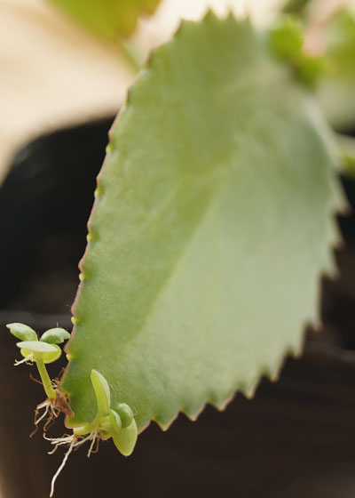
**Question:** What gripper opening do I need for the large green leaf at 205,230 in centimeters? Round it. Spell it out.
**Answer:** Four centimetres.

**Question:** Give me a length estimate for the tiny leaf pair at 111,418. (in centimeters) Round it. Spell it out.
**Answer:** One centimetre.

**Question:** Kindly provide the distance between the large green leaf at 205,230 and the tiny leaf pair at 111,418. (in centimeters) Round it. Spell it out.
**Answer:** Six centimetres.

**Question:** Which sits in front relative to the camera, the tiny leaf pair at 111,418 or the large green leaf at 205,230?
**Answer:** The tiny leaf pair.

